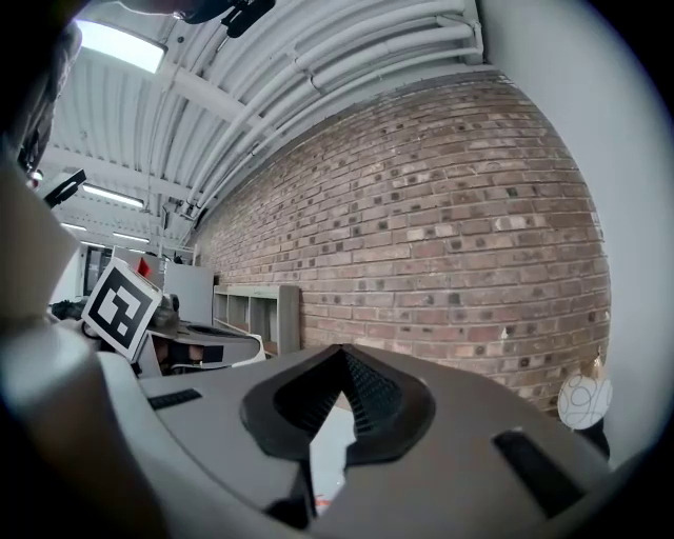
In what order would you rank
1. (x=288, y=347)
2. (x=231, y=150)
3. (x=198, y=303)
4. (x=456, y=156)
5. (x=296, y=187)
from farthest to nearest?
(x=231, y=150)
(x=198, y=303)
(x=296, y=187)
(x=288, y=347)
(x=456, y=156)

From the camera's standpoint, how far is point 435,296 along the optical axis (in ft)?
1.60

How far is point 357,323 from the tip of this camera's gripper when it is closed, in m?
0.55

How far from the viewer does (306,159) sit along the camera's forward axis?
3.108 ft

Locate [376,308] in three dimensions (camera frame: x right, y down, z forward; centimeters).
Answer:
(13.5, 15.6, 59.0)

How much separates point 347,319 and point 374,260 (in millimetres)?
269

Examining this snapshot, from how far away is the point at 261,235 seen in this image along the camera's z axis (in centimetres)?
108.6

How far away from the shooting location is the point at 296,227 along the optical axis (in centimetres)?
88.6

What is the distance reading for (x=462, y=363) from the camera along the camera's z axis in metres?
0.41

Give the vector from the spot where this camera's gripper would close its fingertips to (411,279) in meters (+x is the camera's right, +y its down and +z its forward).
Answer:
(0.255, -0.013, 0.432)

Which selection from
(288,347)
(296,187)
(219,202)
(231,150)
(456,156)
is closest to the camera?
(456,156)

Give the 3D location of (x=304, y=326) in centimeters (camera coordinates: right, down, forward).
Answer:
(-18.1, 29.4, 76.2)

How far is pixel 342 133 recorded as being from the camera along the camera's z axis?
813 mm

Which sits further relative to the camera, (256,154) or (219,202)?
(219,202)

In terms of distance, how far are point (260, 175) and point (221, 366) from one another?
5.386 ft

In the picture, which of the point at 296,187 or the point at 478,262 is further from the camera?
the point at 296,187

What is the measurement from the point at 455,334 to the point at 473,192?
0.50 metres

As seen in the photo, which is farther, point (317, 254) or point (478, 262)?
point (317, 254)

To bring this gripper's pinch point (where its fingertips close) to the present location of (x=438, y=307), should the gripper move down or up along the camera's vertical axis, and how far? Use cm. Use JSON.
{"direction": "down", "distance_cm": 8.0}

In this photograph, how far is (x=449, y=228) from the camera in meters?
0.49

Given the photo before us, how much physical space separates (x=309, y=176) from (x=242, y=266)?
872 millimetres

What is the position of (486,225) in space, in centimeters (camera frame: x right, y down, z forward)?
(48.9, -14.3, 42.1)

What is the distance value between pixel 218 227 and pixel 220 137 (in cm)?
109.9

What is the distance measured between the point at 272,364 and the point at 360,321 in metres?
0.58

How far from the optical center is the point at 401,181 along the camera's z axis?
23.45 inches

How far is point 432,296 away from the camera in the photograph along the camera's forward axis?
495 millimetres

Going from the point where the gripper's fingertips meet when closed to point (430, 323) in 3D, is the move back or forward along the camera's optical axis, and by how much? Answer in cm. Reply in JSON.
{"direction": "forward", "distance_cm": 37.8}
